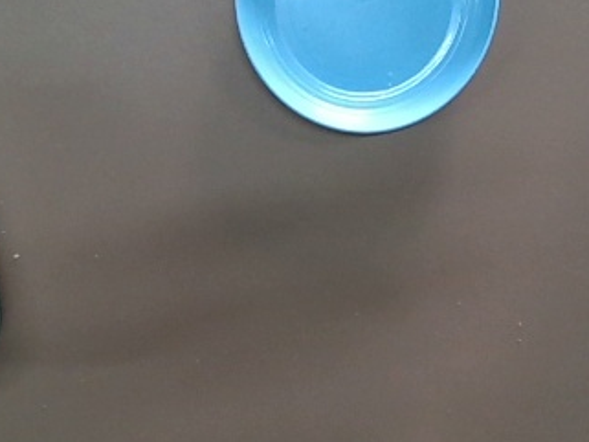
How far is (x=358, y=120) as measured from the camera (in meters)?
0.56

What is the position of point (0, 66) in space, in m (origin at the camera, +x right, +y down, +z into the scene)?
(-0.227, -0.119, 0.556)

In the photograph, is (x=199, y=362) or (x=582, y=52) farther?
(x=199, y=362)

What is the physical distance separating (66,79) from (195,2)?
117mm

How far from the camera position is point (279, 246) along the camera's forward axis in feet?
1.98

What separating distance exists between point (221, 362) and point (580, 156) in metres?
0.36

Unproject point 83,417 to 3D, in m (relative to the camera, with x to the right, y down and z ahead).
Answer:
(-0.190, 0.177, 0.634)

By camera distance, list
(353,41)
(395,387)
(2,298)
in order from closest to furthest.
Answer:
(353,41) → (2,298) → (395,387)

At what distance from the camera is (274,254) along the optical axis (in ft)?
1.99

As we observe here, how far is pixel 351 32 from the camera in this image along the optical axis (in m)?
0.56

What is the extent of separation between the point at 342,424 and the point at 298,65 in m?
0.33

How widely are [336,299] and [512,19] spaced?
0.27 metres

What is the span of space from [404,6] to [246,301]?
0.28 m

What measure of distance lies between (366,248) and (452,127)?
12.4cm

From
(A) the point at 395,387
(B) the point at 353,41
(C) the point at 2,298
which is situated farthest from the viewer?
(A) the point at 395,387

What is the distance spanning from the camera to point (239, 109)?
0.57m

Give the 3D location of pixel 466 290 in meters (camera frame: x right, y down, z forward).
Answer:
(0.152, 0.062, 0.624)

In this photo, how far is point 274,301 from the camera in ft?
2.02

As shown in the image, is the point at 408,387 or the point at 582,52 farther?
the point at 408,387

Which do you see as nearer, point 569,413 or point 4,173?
point 4,173

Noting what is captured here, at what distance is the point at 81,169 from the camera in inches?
22.81

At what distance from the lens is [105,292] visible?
60.6 cm

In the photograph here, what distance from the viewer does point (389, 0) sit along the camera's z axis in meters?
0.55
